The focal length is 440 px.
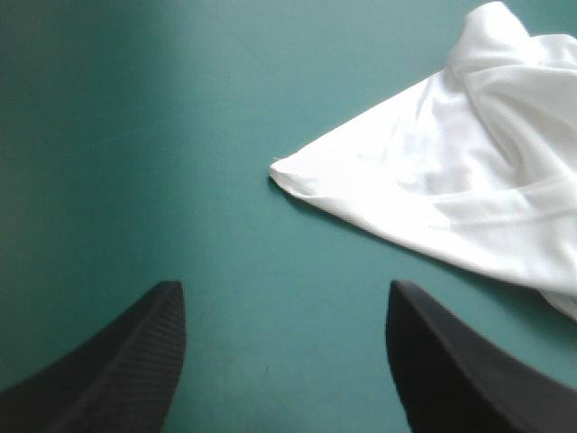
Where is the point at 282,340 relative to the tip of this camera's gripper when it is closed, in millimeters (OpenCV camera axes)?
(-3, 49, 127)

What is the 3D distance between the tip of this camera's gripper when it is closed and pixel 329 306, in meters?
0.146

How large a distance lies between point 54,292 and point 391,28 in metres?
0.333

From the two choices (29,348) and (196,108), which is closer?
(29,348)

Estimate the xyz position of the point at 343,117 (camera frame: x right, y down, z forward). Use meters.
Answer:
(0.044, -0.058, 0.335)

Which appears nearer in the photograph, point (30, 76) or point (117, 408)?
point (117, 408)

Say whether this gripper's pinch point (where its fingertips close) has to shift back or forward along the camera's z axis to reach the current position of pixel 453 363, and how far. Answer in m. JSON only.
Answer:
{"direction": "back", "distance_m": 0.041}

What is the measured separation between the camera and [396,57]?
0.377 metres

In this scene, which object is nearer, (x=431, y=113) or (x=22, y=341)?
(x=22, y=341)

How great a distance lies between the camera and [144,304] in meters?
0.101

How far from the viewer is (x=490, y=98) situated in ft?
1.171

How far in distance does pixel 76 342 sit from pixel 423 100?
28.7cm

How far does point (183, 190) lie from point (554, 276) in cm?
23.4

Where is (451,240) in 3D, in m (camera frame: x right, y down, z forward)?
(0.107, 0.030, 0.288)

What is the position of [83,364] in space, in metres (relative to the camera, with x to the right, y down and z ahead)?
(-0.035, 0.029, 0.077)

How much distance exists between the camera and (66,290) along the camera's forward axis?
24.4cm

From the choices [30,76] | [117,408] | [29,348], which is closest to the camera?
[117,408]

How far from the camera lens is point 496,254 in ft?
0.940

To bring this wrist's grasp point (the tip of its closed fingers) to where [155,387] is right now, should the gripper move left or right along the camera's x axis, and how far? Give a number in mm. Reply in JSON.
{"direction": "left", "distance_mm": 29}

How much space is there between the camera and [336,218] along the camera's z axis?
29.1 centimetres

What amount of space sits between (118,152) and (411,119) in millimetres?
211

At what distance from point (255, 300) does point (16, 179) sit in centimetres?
16.2

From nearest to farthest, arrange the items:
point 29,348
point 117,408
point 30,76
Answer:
point 117,408
point 29,348
point 30,76

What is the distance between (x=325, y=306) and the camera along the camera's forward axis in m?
0.260

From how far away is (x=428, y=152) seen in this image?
0.323 m

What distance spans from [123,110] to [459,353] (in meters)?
0.282

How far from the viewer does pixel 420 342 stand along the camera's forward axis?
9.5 centimetres
